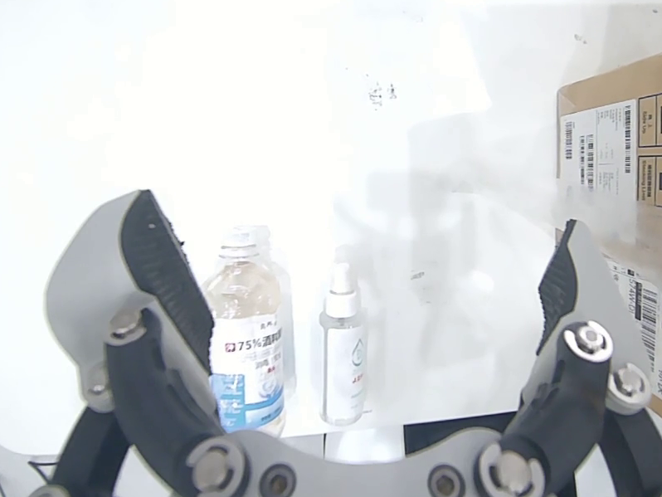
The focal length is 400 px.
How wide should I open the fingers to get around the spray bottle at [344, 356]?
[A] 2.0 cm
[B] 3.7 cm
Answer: [B]
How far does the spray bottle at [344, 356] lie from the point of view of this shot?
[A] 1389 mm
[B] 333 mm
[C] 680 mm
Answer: [B]
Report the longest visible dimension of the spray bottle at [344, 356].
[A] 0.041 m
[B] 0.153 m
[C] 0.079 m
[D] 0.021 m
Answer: [B]
